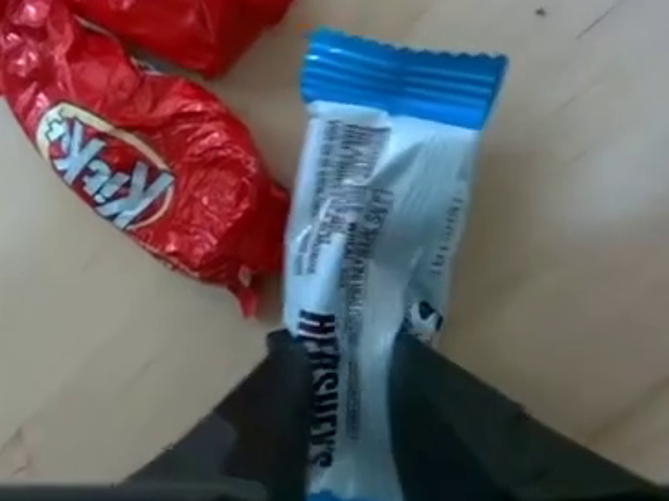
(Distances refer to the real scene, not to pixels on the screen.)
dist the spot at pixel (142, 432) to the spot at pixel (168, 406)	9 millimeters
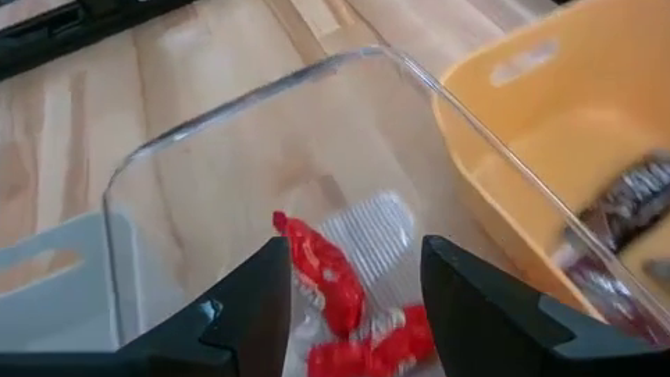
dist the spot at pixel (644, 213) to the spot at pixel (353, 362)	169 millimeters
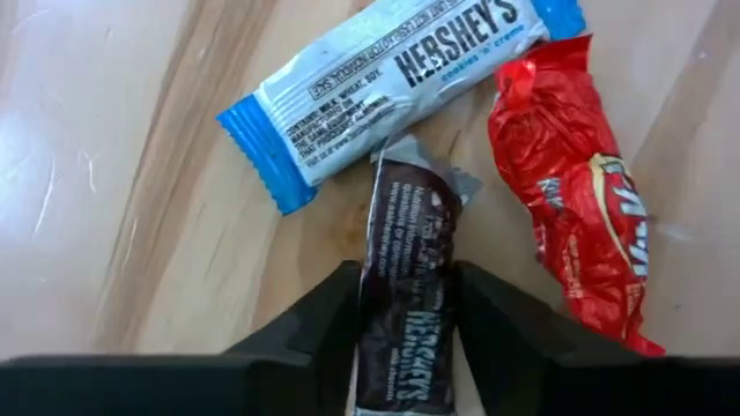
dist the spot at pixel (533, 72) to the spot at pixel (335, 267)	72 millimeters
